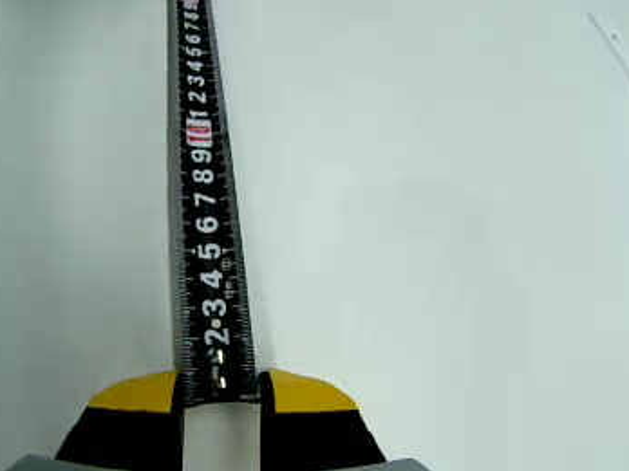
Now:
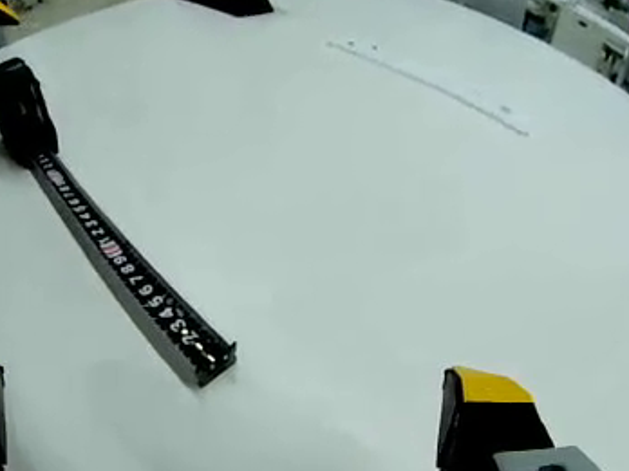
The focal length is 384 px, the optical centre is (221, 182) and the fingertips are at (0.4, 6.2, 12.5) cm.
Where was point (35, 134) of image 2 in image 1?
out of view
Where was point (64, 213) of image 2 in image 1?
[171, 49]
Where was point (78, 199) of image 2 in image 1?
[201, 38]
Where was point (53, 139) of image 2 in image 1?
out of view
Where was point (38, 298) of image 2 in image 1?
[84, 151]
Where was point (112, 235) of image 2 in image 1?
[214, 113]
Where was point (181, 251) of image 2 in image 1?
[282, 169]
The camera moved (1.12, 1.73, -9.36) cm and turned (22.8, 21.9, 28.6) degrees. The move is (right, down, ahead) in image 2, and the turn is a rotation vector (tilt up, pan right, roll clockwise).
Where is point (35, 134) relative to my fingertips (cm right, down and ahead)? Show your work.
Same point in image 1: out of view, so can't triangulate
Depth by eye: about 30.4 cm
Right of the camera: about -16.2 cm
Down from the camera: about -4.2 cm
From the fingertips = (right, down, depth) - fingertips = (-16.2, -4.2, 30.4) - (0.4, 6.2, 12.5) = (-16.6, -10.4, 17.9) cm
Between the fingers? no
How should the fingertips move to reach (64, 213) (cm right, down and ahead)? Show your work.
Same point in image 1: (171, 49)
Lens distortion: too large to triangulate
Depth by eye: about 26.1 cm
Right of the camera: about -11.4 cm
Down from the camera: about 2.2 cm
From the fingertips = (right, down, depth) - fingertips = (-11.4, 2.2, 26.1) - (0.4, 6.2, 12.5) = (-11.8, -4.0, 13.6) cm
Between the fingers? no
